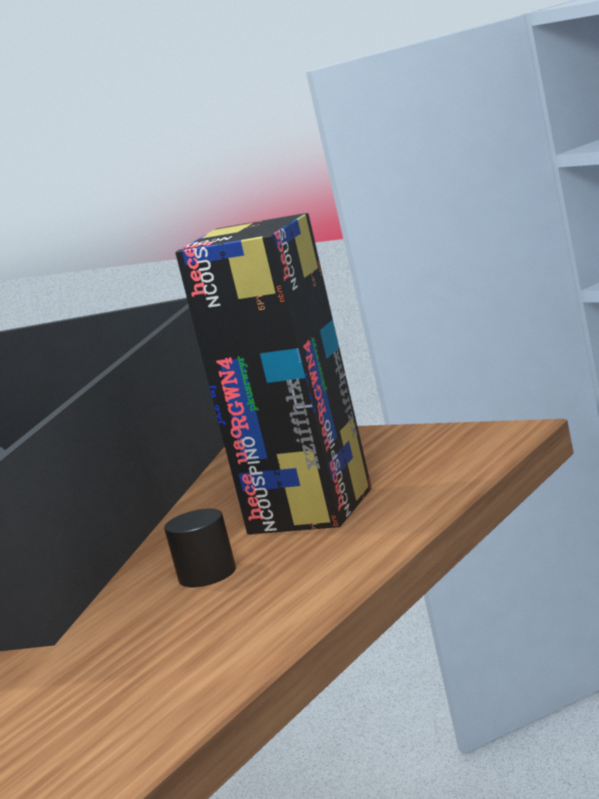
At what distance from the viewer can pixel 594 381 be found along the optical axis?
1.970 metres

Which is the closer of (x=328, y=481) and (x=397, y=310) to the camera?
(x=328, y=481)

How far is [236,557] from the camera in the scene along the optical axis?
0.985 metres

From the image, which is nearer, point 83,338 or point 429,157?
point 83,338

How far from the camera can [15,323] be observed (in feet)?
19.600

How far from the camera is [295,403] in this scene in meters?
0.975

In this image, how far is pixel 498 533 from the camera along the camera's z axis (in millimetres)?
1943

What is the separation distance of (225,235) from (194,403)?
232 mm

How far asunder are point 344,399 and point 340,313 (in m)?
3.748

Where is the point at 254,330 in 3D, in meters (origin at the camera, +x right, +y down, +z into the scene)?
(-0.029, -0.044, 0.969)

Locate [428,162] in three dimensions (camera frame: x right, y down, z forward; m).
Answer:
(0.156, -0.287, 1.822)

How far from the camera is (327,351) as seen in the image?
1006mm

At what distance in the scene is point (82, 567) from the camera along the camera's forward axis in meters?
0.962

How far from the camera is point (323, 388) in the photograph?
0.992 meters

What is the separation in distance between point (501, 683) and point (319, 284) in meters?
1.102

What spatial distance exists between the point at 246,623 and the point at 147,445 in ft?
0.810

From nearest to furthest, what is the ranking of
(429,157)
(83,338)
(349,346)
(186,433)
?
(186,433) < (83,338) < (429,157) < (349,346)
